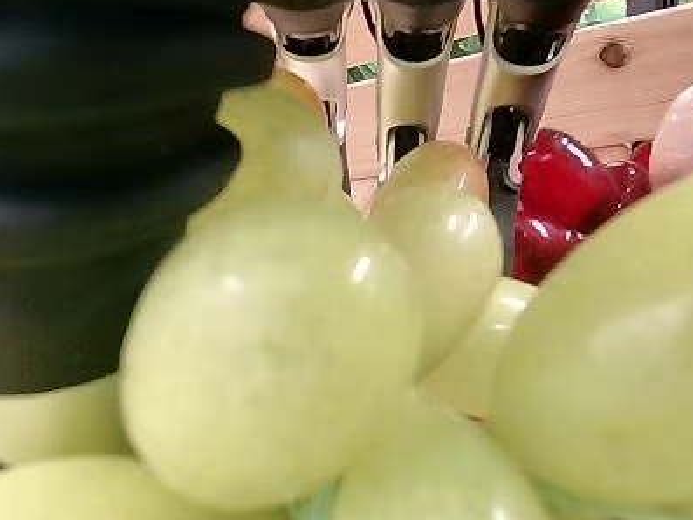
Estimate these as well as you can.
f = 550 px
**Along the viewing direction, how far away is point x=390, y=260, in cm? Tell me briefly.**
It's 6.4 cm away.

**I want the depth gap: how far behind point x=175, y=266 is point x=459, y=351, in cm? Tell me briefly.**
Something like 3.5 cm.

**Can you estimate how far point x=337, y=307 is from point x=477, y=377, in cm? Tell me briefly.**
I get 4.5 cm.

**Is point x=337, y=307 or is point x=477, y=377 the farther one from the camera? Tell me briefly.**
That would be point x=477, y=377.

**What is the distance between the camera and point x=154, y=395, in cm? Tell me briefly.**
About 5.7 cm from the camera.

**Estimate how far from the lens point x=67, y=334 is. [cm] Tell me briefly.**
5.9 cm from the camera.

